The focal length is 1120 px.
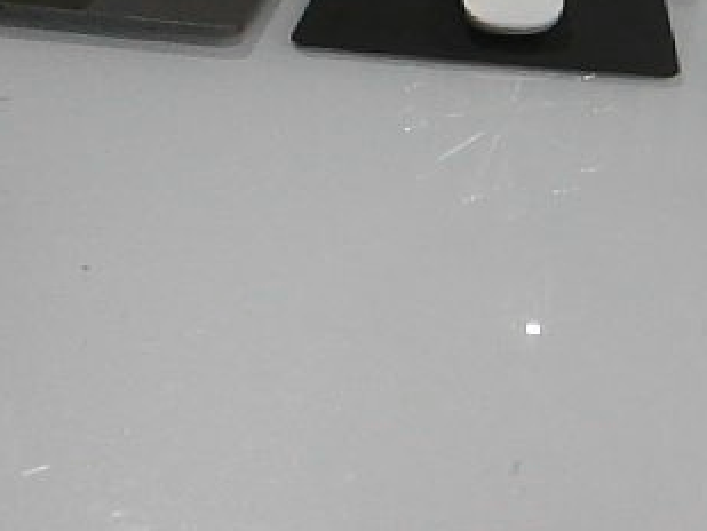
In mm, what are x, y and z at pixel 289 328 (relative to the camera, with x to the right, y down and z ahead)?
(-23, 22, 399)

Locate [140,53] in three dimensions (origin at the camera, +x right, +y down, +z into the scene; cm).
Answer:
(-10.9, -10.8, 59.8)

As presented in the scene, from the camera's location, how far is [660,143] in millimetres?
527

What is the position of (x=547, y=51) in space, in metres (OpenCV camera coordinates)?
(0.106, -0.116, 0.613)

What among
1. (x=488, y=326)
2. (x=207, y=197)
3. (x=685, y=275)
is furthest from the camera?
(x=207, y=197)

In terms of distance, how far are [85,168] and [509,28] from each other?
0.802 ft

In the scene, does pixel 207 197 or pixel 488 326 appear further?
pixel 207 197

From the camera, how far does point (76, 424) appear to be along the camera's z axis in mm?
356

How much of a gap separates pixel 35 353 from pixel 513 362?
16.1 cm

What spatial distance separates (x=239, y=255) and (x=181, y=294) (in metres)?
0.032

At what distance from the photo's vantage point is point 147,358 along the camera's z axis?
38.4 cm

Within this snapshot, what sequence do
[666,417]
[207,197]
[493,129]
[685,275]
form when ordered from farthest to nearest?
1. [493,129]
2. [207,197]
3. [685,275]
4. [666,417]

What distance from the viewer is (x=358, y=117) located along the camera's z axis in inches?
21.37

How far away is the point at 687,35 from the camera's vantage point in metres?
0.643

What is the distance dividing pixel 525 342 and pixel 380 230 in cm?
9.0

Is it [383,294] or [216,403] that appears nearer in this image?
[216,403]

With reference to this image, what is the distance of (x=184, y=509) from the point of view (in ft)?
1.066

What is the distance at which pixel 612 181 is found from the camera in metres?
0.494

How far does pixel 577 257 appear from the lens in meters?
0.442

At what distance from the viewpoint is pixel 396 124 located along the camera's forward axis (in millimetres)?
537

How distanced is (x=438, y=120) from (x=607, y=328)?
0.578 feet

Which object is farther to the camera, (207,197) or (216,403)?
(207,197)

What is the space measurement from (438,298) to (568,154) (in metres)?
0.136
